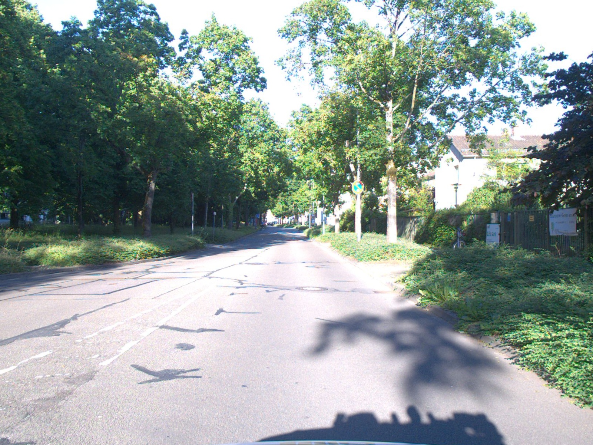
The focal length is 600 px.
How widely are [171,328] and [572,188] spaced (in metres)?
11.0

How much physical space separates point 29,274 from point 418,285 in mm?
12486

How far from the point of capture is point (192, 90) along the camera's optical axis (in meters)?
34.9

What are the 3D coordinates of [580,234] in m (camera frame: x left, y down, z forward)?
(-8.01, 0.34, 16.90)

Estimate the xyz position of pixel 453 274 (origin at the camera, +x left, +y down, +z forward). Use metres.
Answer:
(-3.25, 1.03, 12.39)

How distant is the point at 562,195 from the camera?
15162 mm

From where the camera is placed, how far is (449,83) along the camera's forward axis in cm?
2324

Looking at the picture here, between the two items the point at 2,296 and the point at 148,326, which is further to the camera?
the point at 2,296

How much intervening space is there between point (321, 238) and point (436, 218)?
15.2 m

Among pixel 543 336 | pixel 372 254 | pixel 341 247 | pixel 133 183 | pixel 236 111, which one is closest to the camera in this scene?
pixel 543 336

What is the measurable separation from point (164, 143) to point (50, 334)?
942 inches

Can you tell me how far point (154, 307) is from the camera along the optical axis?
34.0ft

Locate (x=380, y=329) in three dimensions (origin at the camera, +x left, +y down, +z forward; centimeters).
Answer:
(-123, 149, 882)

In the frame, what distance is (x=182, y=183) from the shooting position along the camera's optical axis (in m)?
48.6

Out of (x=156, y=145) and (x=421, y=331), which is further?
(x=156, y=145)

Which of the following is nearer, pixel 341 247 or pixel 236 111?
pixel 341 247

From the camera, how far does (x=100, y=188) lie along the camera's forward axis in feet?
147

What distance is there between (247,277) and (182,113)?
12454 millimetres

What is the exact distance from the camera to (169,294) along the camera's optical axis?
12307 millimetres

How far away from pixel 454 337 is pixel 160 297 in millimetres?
6038

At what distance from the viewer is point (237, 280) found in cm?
1530

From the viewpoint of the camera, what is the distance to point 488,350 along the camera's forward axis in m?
7.34

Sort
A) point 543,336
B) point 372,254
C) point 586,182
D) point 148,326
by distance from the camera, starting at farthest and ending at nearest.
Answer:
point 372,254 → point 586,182 → point 148,326 → point 543,336
